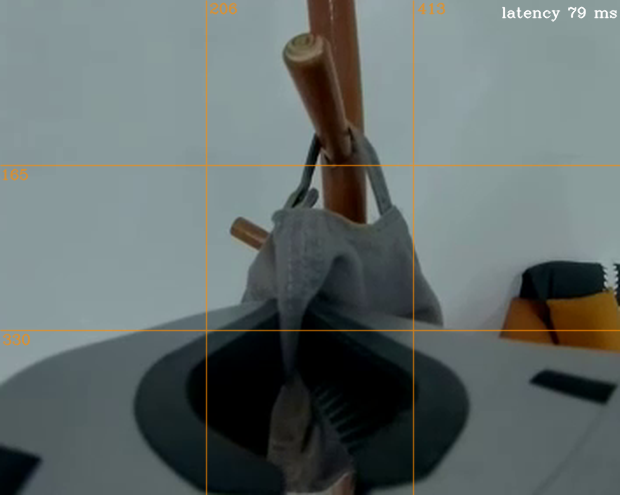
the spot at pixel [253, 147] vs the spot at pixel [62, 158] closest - The spot at pixel [62, 158].
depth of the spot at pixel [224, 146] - 52.8 centimetres.
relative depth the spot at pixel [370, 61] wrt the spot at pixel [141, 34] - 18.3 centimetres.
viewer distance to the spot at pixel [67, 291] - 40.3 centimetres.
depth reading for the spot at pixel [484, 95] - 45.2 centimetres.
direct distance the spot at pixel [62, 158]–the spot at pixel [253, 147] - 39.3 centimetres.
